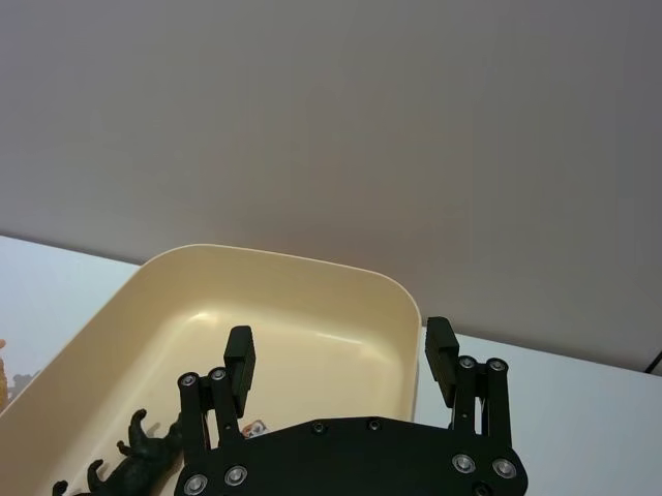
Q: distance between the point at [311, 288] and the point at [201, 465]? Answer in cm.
27.1 centimetres

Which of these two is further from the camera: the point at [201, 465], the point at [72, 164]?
The point at [72, 164]

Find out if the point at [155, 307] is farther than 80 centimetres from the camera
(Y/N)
N

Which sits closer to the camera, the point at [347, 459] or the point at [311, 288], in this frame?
The point at [347, 459]

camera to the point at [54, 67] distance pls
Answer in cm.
34.1 centimetres

